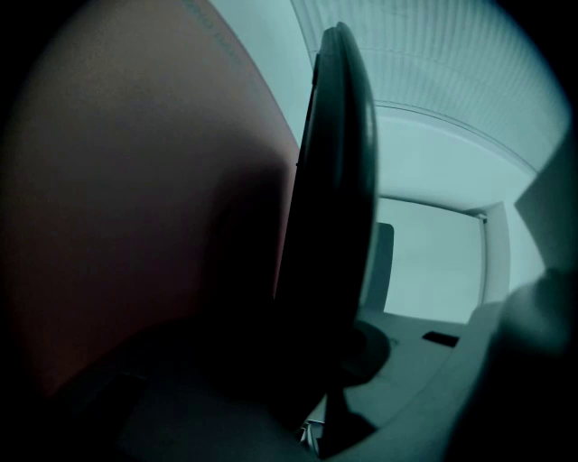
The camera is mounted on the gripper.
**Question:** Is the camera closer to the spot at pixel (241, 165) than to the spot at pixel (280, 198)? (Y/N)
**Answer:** Y

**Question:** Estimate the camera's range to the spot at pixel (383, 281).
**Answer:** 34.0 cm

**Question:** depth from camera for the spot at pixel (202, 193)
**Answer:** 6.3 cm

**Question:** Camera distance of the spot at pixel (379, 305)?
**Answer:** 32.5 cm

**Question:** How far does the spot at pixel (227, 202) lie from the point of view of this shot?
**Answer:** 8.0 cm

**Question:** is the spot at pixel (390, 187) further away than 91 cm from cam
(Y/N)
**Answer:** N

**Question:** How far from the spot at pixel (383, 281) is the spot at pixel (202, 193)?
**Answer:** 45.8 cm

